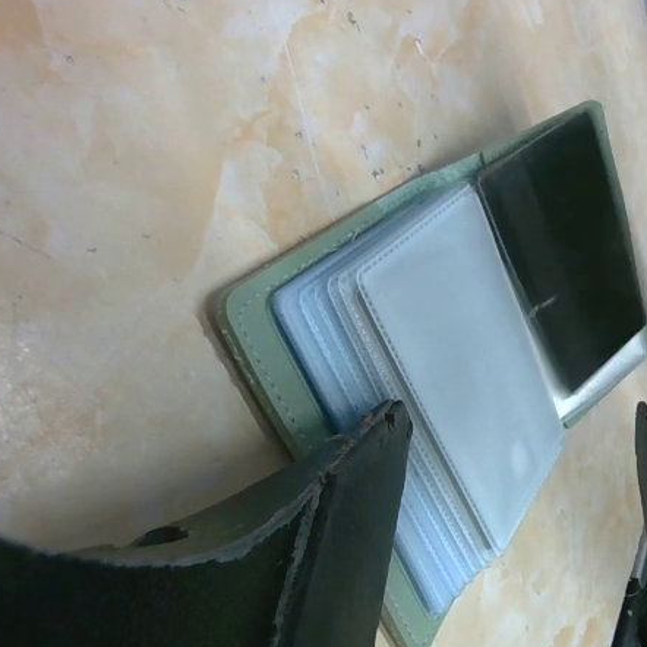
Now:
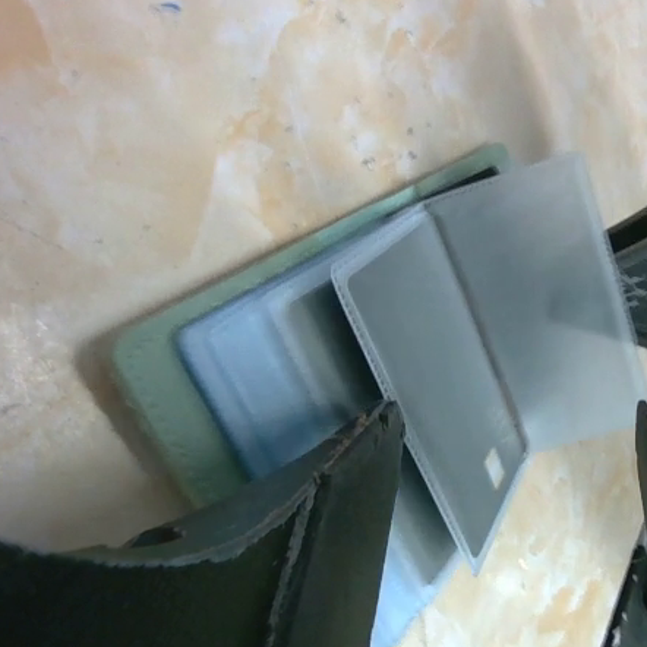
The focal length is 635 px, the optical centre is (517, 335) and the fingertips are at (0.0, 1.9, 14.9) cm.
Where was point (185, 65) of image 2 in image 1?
[191, 57]
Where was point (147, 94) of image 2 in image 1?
[149, 87]
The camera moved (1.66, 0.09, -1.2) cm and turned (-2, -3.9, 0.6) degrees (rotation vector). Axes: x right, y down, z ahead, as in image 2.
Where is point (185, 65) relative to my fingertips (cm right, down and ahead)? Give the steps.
Same point in image 1: (191, 57)
Lens distortion: small
Corrected for the turn = (191, 57) rotated by (2, 3.9, -0.6) degrees = (236, 43)
Parallax in x = 236 − 185 = 51 px
Pixels from centre = 236 − 517 = -281 px
Depth = (focal length × move right − pixels from centre × move ahead) / parallax = (635 × 1.66 − (-281) × (-1.2)) / 51 = (1054.1 − 337.2) / 51 = 716.9 / 51 = 14.1 cm
Right of the camera = (x − centre x) × depth / focal length = (185 − 517) × 14.1 / 635 = -7.4 cm
Down from the camera = (y − centre y) × depth / focal length = (65 − 335) × 14.1 / 635 = -6.0 cm
Offset = (right, down, depth) − fingertips = (-7.4, -6.0, 14.1) − (0.0, 1.9, 14.9) = (-7.4, -7.9, -0.8) cm
Between the fingers? no
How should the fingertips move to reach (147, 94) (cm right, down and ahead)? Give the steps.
Same point in image 1: (149, 87)
Lens distortion: small
Corrected for the turn = (149, 87) rotated by (2, 3.9, -0.6) degrees = (197, 74)
Parallax in x = 197 − 147 = 50 px
Pixels from centre = 197 − 517 = -320 px
Depth = (focal length × move right − pixels from centre × move ahead) / parallax = (635 × 1.66 − (-320) × (-1.2)) / 50 = (1054.1 − 384) / 50 = 670.1 / 50 = 13.4 cm
Right of the camera ≈ -8.0 cm
Down from the camera ≈ -5.1 cm
Offset = (right, down, depth) − fingertips = (-8.0, -5.1, 13.4) − (0.0, 1.9, 14.9) = (-8.0, -7.0, -1.5) cm
Between the fingers? no
